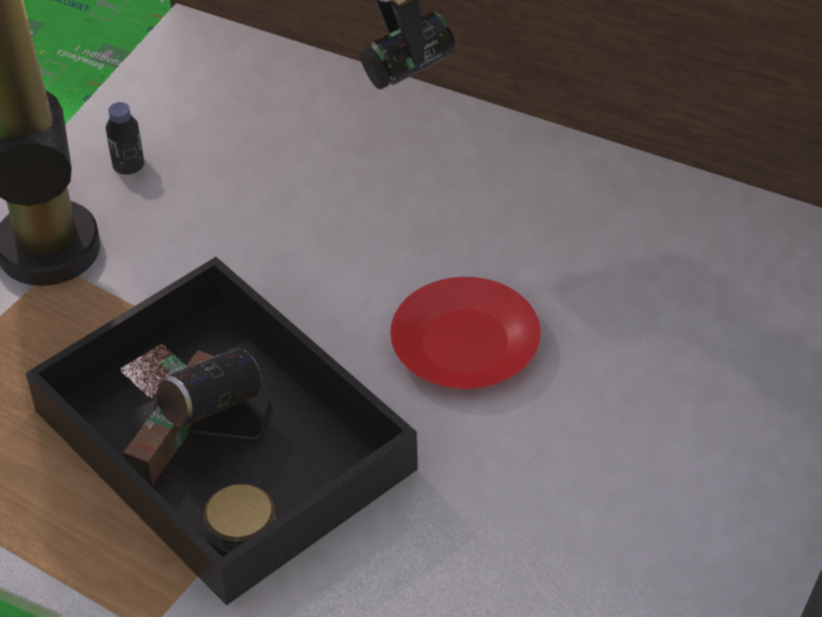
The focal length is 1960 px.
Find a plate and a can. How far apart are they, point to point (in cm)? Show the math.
Plate: at (465, 333), depth ≈ 257.7 cm
Can: at (209, 387), depth ≈ 240.0 cm
Offset across the image ≈ 32.5 cm
Depth offset = 257.7 - 240.0 = 17.7 cm
Distance = sqrt(offset across the image^2 + depth offset^2) = sqrt(32.5^2 + 17.7^2) = 37.0 cm
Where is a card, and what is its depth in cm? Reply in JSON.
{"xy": [152, 369], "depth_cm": 244.9}
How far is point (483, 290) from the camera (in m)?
2.611
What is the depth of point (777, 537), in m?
2.350
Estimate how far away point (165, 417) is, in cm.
241.8
